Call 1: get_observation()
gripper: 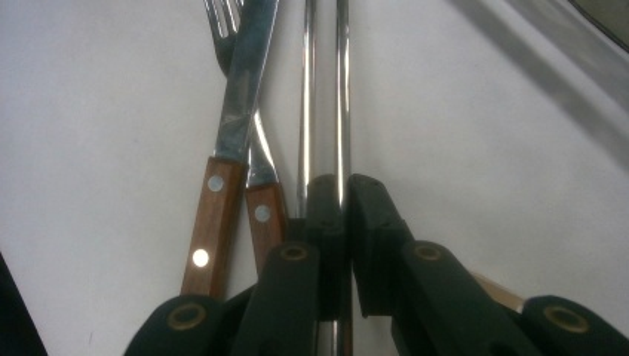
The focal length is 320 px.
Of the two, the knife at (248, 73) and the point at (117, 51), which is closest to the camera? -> knife at (248, 73)
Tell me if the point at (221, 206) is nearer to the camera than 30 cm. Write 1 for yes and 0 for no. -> 1
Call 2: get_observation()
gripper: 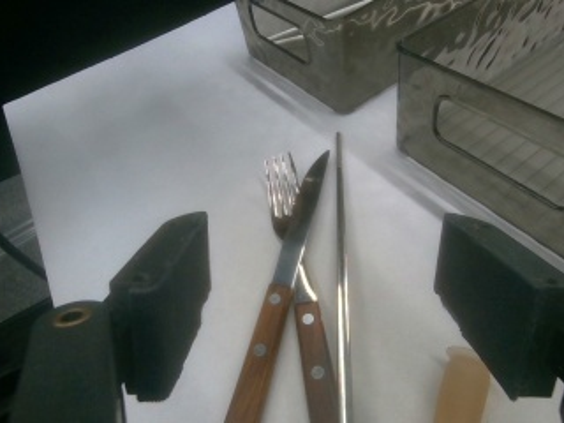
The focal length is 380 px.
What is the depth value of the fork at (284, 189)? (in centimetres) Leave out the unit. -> 26.1
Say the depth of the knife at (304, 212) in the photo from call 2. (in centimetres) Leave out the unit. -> 23.9
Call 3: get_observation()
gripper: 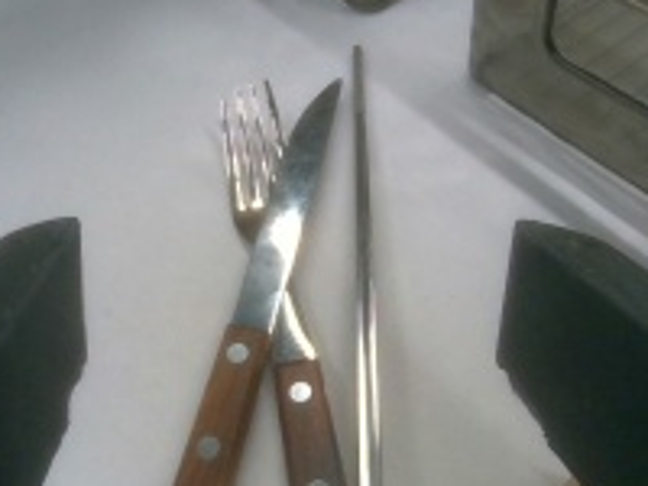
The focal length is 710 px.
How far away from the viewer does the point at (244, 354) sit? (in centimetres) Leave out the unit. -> 19.6
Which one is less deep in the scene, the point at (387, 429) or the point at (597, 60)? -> point at (387, 429)
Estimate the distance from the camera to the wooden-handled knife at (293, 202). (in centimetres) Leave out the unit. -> 23.1
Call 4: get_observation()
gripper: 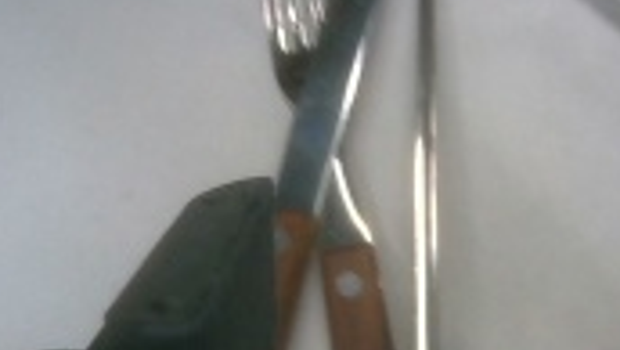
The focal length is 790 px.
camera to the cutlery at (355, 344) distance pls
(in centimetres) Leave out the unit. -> 17.3
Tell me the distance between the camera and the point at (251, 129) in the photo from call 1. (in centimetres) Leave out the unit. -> 12.1
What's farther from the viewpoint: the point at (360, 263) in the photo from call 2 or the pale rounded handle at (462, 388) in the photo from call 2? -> point at (360, 263) in the photo from call 2
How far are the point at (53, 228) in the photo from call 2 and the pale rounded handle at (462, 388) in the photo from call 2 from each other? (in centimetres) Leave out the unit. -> 28.3
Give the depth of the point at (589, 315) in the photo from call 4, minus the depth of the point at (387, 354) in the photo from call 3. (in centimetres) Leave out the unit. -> -3.3
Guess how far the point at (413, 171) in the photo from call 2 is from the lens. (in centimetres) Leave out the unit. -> 25.2
